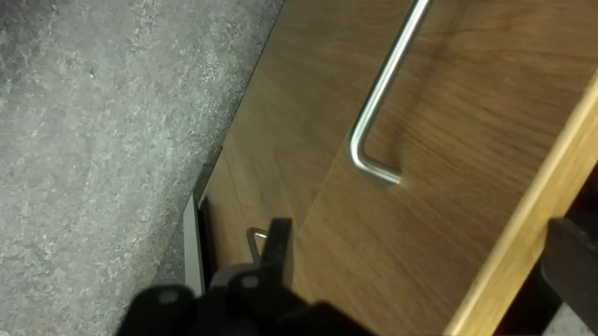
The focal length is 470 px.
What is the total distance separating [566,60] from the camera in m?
0.15

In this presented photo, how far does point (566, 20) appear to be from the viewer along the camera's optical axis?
6.32 inches

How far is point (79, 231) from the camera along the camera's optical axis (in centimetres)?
96.7

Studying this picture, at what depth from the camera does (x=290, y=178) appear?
0.48 m

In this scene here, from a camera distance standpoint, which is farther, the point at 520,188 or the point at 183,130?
the point at 183,130

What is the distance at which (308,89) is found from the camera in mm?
534

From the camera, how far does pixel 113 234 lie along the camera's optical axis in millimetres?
984

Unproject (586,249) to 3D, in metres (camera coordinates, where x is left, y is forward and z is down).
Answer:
(-0.081, 0.128, 0.023)

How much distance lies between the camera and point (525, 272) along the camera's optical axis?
0.502ft

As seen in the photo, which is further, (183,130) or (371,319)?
(183,130)

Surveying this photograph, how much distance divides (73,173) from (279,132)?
21.45 inches

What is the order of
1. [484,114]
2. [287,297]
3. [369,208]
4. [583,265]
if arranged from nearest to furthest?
[287,297] → [583,265] → [484,114] → [369,208]

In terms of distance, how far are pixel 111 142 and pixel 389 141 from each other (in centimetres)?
80.4

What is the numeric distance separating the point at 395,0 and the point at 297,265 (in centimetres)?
25.3

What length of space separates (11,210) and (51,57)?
0.999 feet

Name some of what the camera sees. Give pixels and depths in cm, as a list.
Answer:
- handle [393, 60]: 20.0 cm

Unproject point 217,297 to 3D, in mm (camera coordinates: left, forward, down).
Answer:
(20, 117, 32)

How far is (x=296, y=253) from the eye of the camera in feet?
0.96
